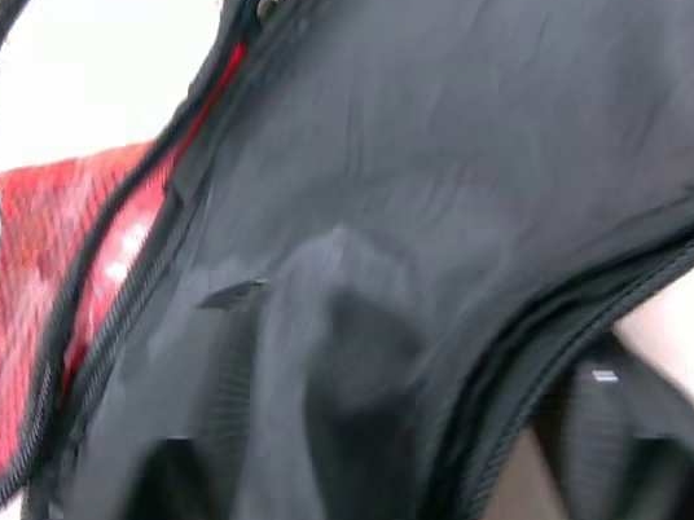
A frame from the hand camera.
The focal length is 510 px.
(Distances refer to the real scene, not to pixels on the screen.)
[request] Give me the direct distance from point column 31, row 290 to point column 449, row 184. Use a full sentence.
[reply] The direct distance between point column 31, row 290 and point column 449, row 184 works out to 5.4 inches.
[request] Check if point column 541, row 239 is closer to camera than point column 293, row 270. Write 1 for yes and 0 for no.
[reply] 1
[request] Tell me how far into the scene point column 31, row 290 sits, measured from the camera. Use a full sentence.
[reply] From where the picture was taken, point column 31, row 290 is about 6.4 inches away.
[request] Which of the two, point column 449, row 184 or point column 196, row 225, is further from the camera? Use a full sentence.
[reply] For point column 449, row 184 versus point column 196, row 225, the deeper object is point column 196, row 225.
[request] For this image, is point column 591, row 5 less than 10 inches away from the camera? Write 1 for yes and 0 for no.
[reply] 1
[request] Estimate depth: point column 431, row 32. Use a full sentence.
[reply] Seen from the camera, point column 431, row 32 lies at a depth of 5.9 inches.
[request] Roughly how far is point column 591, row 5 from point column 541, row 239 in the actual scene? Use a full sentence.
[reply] The Euclidean distance from point column 591, row 5 to point column 541, row 239 measures 2.8 inches.
